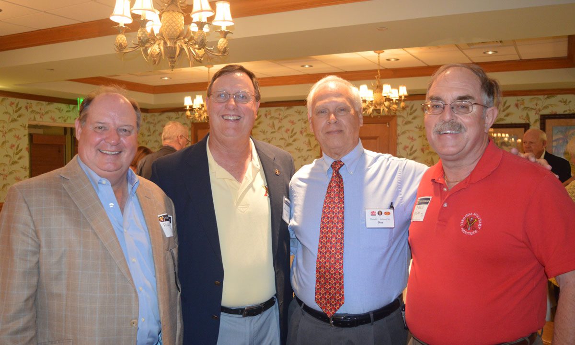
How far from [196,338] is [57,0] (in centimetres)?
435

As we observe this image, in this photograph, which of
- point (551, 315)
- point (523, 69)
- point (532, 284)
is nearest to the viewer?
point (532, 284)

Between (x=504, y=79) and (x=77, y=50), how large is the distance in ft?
22.9

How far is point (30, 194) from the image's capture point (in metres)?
1.64

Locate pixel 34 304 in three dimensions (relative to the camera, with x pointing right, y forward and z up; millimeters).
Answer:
(-924, 1615, -481)

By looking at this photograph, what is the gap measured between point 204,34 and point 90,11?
2256 millimetres

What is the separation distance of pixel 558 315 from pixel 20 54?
23.9 feet

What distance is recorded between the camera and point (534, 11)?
13.0 ft

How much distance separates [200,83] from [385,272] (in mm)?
8729

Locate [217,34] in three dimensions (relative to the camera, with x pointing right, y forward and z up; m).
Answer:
(-0.82, 5.14, 1.60)

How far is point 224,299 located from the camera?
6.98 feet

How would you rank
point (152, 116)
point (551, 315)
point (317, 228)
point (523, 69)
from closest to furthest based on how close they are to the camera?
point (317, 228), point (551, 315), point (523, 69), point (152, 116)

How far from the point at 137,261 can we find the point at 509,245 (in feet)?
4.73

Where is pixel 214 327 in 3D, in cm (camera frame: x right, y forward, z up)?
(-34, 207, -73)

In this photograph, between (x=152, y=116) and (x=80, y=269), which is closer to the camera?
(x=80, y=269)

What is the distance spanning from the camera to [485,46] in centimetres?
659

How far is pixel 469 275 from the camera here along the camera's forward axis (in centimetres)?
168

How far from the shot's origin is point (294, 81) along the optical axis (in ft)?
30.8

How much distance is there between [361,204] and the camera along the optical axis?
219 centimetres

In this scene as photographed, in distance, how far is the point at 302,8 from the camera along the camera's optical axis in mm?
4715

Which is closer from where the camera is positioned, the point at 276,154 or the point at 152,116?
the point at 276,154

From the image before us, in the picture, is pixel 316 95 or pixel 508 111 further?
pixel 508 111

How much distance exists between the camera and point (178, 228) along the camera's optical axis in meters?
2.21
